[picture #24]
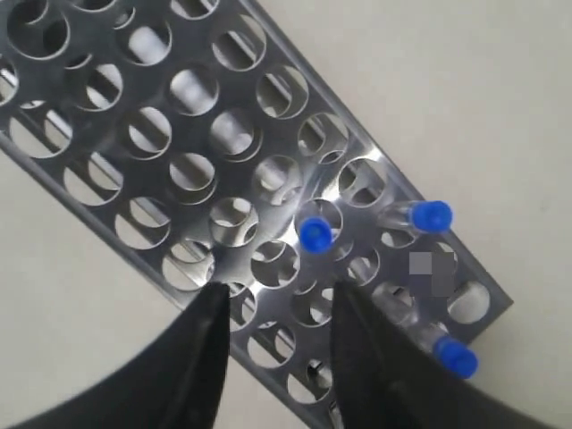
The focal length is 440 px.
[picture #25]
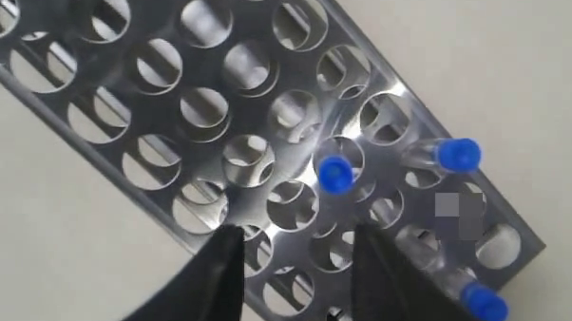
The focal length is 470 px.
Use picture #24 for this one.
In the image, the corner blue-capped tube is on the right.
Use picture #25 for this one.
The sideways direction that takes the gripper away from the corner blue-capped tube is left.
